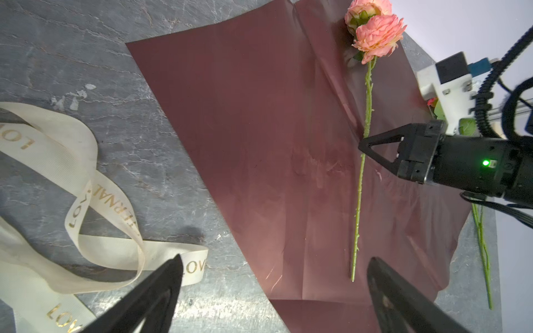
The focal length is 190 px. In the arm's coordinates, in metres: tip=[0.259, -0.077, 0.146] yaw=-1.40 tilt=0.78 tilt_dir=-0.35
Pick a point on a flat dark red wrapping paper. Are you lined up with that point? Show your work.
Flat dark red wrapping paper: at (259, 115)
Going straight down, the gripper lands at: (215, 233)
Gap right in the picture ≈ 0.052 m
Gap up in the picture ≈ 0.142 m
Picture right, in the arm's axes = (cos(yaw), sin(yaw)) = (cos(-1.40), sin(-1.40)) = (0.170, -0.985)
Picture up, in the arm's axes = (-sin(yaw), cos(yaw)) = (0.985, 0.170)
Move = gap right × picture right + gap up × picture up = 0.052 × (0.170, -0.985) + 0.142 × (0.985, 0.170) = (0.149, -0.027) m
Goal = tip + move = (0.259, -0.077) + (0.149, -0.027) = (0.408, -0.104) m
Distance to move = √(0.149² + (-0.027)²) = 0.151 m
Lined up (within 0.02 m)? 0.151 ≥ 0.02, so no
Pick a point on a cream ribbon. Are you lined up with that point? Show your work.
Cream ribbon: at (86, 178)
Going straight down, the gripper lands at: (215, 233)
Gap right in the picture ≈ -0.118 m
Gap up in the picture ≈ 0.053 m
Picture right, in the arm's axes = (cos(yaw), sin(yaw)) = (cos(-1.40), sin(-1.40)) = (0.170, -0.985)
Picture up, in the arm's axes = (-sin(yaw), cos(yaw)) = (0.985, 0.170)
Move = gap right × picture right + gap up × picture up = -0.118 × (0.170, -0.985) + 0.053 × (0.985, 0.170) = (0.032, 0.125) m
Goal = tip + move = (0.259, -0.077) + (0.032, 0.125) = (0.291, 0.048) m
Distance to move = √(0.032² + 0.125²) = 0.129 m
Lined up (within 0.02 m)? 0.129 ≥ 0.02, so no
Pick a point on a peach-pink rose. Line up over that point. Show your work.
Peach-pink rose: at (377, 35)
Going straight down, the gripper lands at: (215, 233)
Gap right in the picture ≈ 0.216 m
Gap up in the picture ≈ 0.268 m
Picture right, in the arm's axes = (cos(yaw), sin(yaw)) = (cos(-1.40), sin(-1.40)) = (0.170, -0.985)
Picture up, in the arm's axes = (-sin(yaw), cos(yaw)) = (0.985, 0.170)
Move = gap right × picture right + gap up × picture up = 0.216 × (0.170, -0.985) + 0.268 × (0.985, 0.170) = (0.301, -0.167) m
Goal = tip + move = (0.259, -0.077) + (0.301, -0.167) = (0.560, -0.244) m
Distance to move = √(0.301² + (-0.167)²) = 0.344 m
Lined up before moving (within 0.02 m)? 0.344 ≥ 0.02, so no
